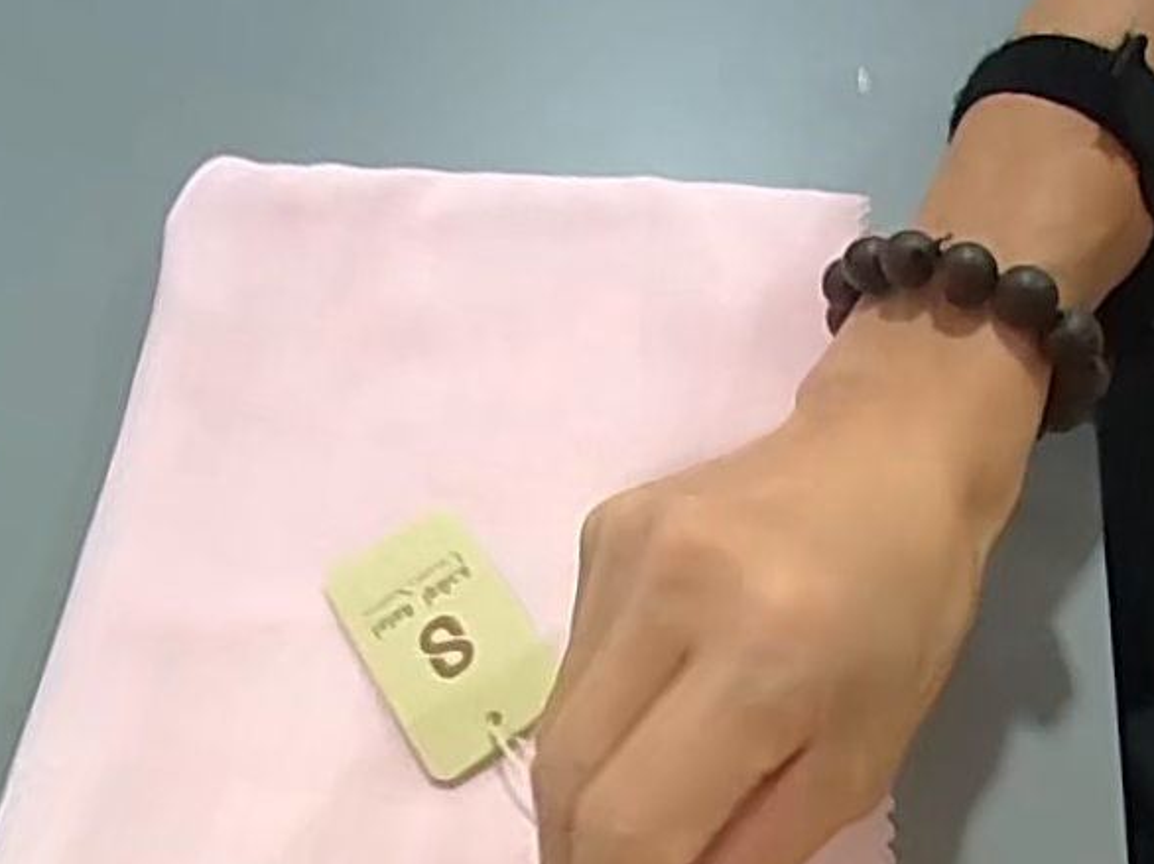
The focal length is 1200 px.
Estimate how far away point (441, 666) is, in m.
0.318
